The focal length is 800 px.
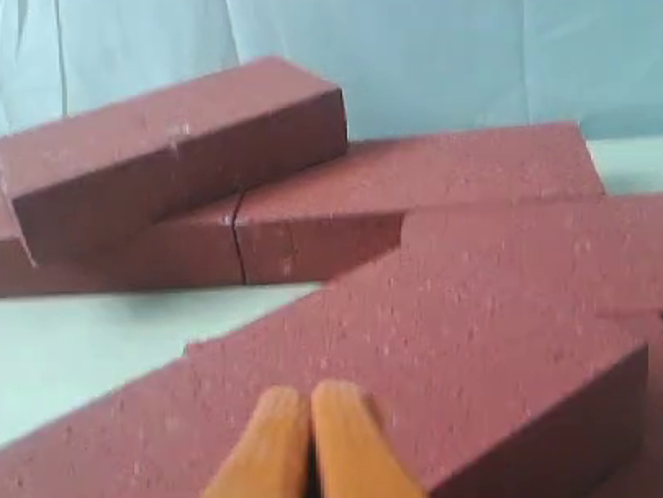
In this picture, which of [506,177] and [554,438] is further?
[506,177]

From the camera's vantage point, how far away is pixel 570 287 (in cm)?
42.0

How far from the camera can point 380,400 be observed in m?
0.289

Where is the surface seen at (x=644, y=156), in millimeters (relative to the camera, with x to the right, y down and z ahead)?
(245, -73, 640)

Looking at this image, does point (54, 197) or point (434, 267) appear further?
point (54, 197)

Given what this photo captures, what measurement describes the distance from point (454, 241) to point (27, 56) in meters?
0.454

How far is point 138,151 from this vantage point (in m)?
0.524

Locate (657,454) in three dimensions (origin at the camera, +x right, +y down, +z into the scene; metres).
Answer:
(0.127, 0.080, 0.322)

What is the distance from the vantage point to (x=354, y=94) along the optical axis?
690mm

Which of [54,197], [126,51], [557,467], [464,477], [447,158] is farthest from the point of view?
[126,51]

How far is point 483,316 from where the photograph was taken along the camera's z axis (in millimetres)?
323

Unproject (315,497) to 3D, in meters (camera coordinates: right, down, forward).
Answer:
(-0.002, 0.030, 0.099)

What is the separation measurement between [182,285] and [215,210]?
0.059 meters

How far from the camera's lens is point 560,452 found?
0.943ft

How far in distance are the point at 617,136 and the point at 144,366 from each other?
42.8cm

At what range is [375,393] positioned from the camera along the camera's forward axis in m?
0.292

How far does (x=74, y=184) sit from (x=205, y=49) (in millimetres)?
234

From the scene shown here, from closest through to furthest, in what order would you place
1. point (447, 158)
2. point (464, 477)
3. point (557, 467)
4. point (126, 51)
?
point (464, 477) < point (557, 467) < point (447, 158) < point (126, 51)

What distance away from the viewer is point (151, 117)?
577 mm

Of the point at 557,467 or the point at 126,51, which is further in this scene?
the point at 126,51

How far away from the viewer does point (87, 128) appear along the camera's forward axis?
1.893ft

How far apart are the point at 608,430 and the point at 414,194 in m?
0.256

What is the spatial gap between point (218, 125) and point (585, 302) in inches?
10.56
